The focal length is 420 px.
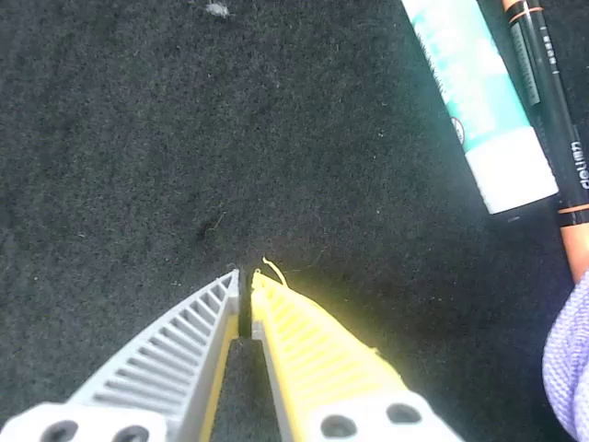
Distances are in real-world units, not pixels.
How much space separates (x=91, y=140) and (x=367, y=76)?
108mm

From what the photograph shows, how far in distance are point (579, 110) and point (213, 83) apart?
13.2 centimetres

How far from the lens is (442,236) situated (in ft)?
0.49

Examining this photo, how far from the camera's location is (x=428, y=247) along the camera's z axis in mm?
151

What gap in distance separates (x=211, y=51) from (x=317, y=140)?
0.05m

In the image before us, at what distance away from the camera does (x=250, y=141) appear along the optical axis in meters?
0.16

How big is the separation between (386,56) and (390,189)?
0.164 feet

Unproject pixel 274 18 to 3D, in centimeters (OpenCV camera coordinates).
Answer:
(-0.4, -7.5, 16.1)

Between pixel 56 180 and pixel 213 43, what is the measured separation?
0.08 metres

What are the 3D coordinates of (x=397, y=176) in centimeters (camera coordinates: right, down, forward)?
(4.1, -1.4, 15.1)

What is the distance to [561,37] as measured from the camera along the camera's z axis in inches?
5.83

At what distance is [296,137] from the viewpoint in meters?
0.16

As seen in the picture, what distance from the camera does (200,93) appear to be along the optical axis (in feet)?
0.53

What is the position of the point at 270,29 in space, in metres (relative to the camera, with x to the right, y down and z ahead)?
(-0.005, -0.071, 0.161)

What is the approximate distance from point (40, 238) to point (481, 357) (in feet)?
0.55

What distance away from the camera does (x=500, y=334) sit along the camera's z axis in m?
0.15

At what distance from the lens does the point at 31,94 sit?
6.48 inches

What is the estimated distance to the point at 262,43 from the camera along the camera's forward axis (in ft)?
0.52
